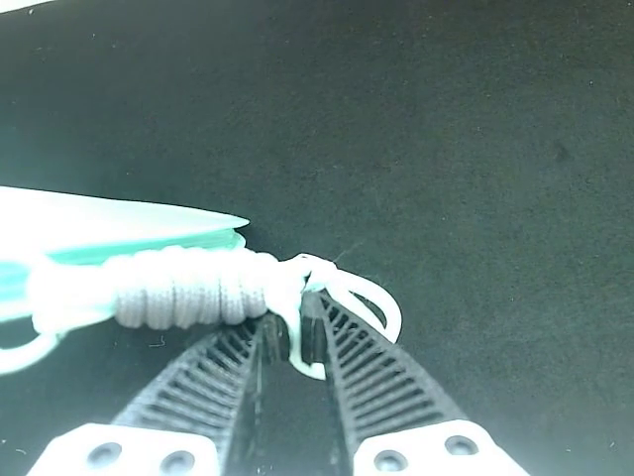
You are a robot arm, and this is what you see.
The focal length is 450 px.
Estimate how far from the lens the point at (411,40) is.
29.8 cm
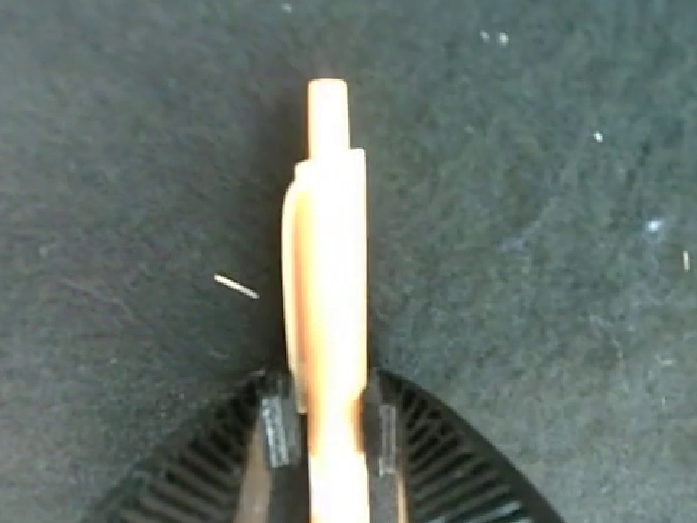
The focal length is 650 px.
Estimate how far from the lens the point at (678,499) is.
13.1 cm
